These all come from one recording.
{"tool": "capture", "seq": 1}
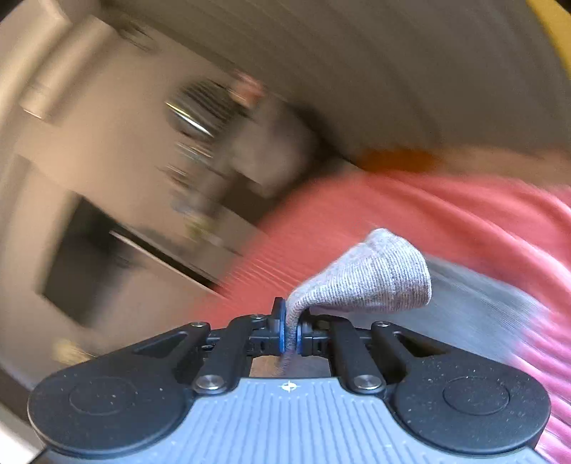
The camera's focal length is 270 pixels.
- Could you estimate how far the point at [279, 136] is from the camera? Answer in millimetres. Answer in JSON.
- {"estimate_mm": 1252}
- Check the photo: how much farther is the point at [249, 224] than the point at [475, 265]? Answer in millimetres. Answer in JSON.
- {"estimate_mm": 1368}
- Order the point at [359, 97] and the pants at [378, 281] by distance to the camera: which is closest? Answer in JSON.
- {"estimate": "pants at [378, 281]"}
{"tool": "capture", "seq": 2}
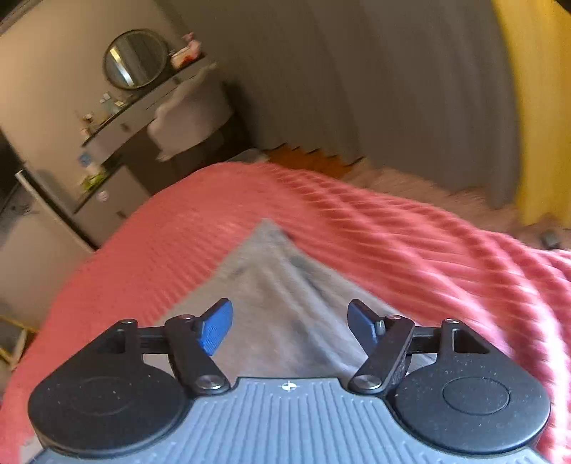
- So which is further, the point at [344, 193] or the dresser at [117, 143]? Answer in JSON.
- {"estimate": "dresser at [117, 143]"}
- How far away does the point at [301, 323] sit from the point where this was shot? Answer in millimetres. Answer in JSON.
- {"estimate_mm": 206}
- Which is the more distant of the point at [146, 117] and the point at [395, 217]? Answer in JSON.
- {"estimate": "point at [146, 117]"}
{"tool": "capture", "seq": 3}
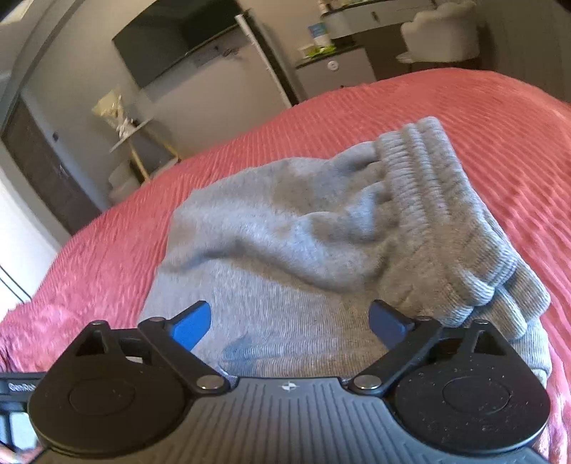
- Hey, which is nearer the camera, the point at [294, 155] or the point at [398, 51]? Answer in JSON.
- {"estimate": "point at [294, 155]"}
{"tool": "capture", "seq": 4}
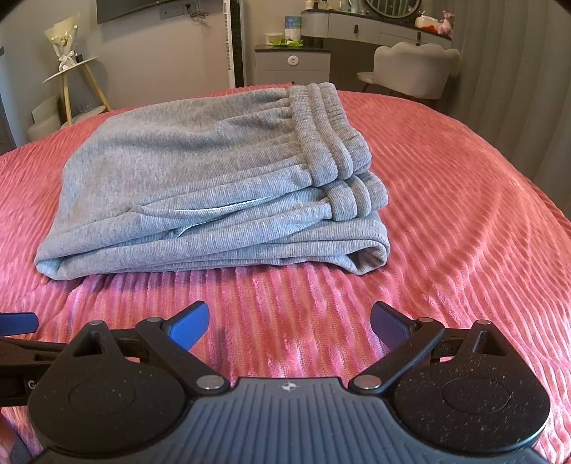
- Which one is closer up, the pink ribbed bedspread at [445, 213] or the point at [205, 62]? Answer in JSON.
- {"estimate": "pink ribbed bedspread at [445, 213]"}
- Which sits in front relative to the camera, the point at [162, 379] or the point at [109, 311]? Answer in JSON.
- {"estimate": "point at [162, 379]"}
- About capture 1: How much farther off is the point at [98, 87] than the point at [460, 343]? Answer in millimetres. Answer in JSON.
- {"estimate_mm": 1176}
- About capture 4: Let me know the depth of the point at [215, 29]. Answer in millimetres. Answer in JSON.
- {"estimate_mm": 1272}
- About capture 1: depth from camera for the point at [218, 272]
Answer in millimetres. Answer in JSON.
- {"estimate_mm": 1586}
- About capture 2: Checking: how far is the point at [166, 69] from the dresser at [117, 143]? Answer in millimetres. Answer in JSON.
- {"estimate_mm": 656}
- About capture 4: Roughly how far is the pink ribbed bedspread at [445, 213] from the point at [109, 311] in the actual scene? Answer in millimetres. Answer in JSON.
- {"estimate_mm": 348}
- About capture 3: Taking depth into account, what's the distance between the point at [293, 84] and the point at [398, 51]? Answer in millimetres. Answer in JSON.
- {"estimate_mm": 650}
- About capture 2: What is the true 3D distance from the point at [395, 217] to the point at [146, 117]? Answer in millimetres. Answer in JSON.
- {"estimate_mm": 1411}
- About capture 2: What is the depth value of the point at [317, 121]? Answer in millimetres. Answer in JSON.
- {"estimate_mm": 1049}
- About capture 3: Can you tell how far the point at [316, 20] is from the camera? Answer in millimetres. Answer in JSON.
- {"estimate_mm": 1209}
